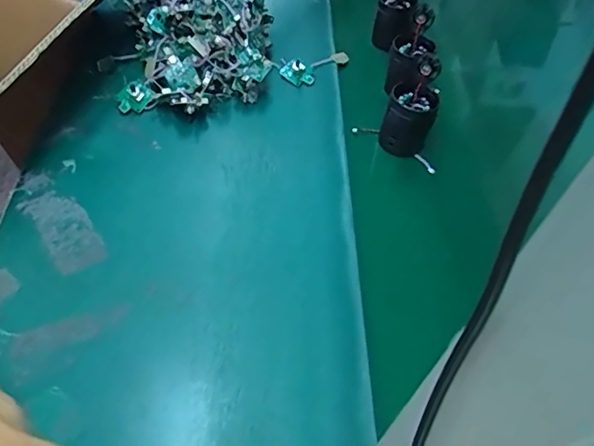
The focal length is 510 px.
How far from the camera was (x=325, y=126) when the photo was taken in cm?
60.7

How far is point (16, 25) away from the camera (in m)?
0.822

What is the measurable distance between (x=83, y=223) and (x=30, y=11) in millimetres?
490

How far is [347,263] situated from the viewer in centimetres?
47.6

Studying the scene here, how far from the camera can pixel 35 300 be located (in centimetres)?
44.0

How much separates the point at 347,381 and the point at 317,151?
26.8 cm

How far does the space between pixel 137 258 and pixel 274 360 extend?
0.165 meters

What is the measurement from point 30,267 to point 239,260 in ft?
0.617

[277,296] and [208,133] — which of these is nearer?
[277,296]

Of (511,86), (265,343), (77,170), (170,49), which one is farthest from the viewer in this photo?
(511,86)

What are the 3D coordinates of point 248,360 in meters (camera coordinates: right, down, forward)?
(-0.041, 0.116, 0.425)

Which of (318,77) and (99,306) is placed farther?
(318,77)

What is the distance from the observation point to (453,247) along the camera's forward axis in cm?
98.4

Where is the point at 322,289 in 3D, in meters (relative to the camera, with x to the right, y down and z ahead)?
(0.024, 0.061, 0.461)

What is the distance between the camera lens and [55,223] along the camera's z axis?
1.624ft

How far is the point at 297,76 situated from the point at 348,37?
10.76 inches

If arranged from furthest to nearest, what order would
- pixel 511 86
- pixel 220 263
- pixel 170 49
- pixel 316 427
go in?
1. pixel 511 86
2. pixel 170 49
3. pixel 220 263
4. pixel 316 427

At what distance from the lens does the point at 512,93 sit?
50.57 inches

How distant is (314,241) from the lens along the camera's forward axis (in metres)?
0.491

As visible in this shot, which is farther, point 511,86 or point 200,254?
point 511,86

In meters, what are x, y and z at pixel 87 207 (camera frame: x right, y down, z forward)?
(-0.209, -0.015, 0.506)

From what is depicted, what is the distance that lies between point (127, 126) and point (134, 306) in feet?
0.788

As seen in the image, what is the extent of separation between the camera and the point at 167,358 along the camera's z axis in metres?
0.418
